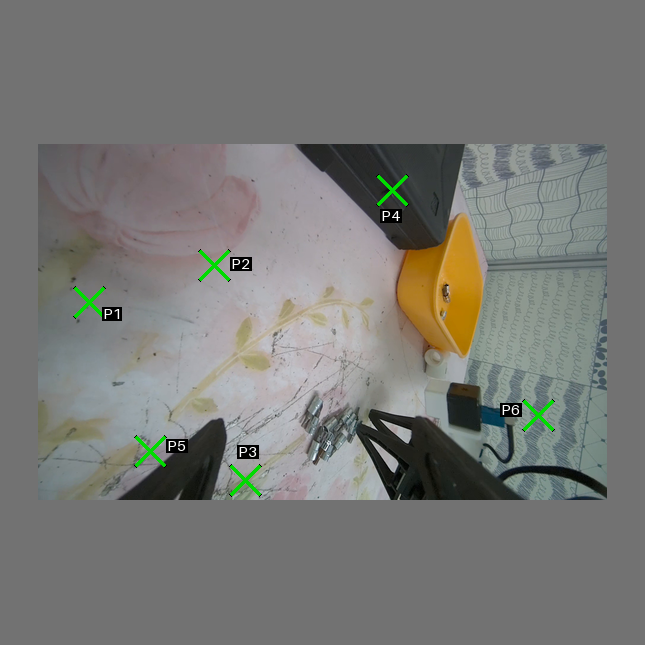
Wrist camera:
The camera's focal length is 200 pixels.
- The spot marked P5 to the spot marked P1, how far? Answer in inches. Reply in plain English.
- I get 3.9 in.
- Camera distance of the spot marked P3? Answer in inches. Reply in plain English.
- Estimated at 7.3 in.
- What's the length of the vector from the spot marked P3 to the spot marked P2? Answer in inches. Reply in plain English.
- Somewhere around 7.1 in.
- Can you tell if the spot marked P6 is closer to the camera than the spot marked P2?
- No.
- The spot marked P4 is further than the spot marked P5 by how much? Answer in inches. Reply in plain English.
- Just about 2.2 in.
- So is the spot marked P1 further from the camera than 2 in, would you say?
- Yes.
